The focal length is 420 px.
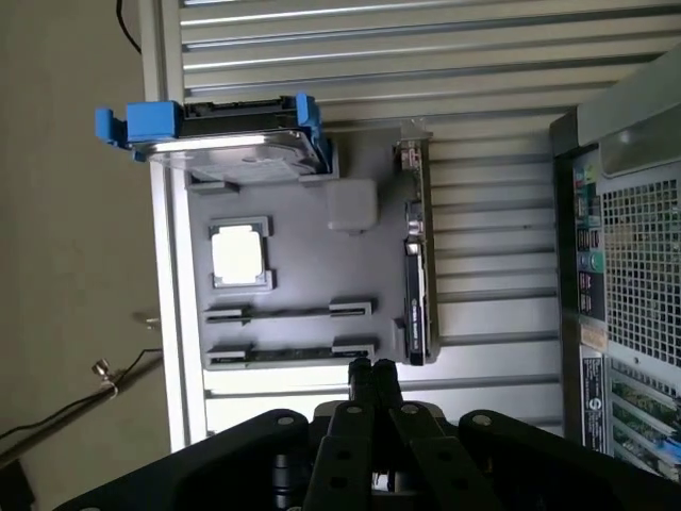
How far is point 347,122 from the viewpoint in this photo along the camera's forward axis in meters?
0.372

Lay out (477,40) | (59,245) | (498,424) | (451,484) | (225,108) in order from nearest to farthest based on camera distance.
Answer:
(451,484) < (498,424) < (225,108) < (477,40) < (59,245)

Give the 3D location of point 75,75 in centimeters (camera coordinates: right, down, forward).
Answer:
(-80.0, -56.0, 125.1)

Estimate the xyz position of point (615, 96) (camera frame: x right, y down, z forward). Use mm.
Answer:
(176, -105, 264)

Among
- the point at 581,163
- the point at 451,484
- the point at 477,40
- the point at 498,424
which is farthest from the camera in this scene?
the point at 477,40

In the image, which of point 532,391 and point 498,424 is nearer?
point 498,424

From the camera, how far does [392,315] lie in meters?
0.366

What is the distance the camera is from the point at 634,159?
0.883ft

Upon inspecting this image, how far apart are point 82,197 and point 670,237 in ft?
4.653

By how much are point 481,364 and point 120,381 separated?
1.614ft

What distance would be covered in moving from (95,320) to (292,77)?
46.78 inches

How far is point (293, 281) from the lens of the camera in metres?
0.372

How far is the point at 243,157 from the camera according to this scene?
25.4cm

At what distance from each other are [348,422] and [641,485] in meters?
0.060

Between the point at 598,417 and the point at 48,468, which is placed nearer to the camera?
the point at 598,417

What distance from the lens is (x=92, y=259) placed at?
4.138ft

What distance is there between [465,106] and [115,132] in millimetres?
281

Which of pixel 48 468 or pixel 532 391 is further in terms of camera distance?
pixel 48 468

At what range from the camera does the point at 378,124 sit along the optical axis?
0.370 m

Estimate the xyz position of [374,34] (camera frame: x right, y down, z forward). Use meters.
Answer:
(0.031, -0.201, 0.371)

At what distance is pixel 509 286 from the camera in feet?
1.220

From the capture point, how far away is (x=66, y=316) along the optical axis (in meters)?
1.274

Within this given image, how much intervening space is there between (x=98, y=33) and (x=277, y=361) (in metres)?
1.343
